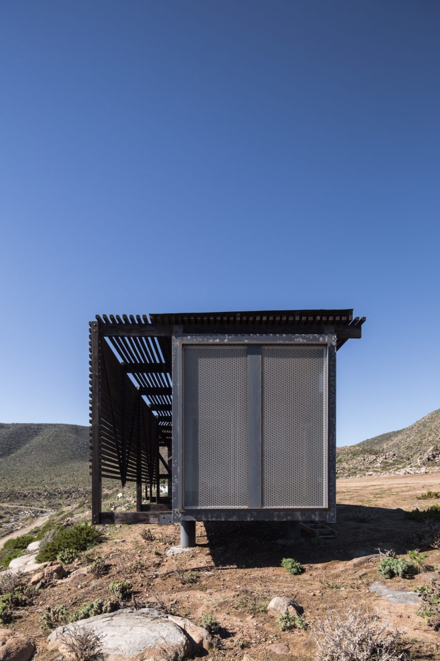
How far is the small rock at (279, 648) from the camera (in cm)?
563.3
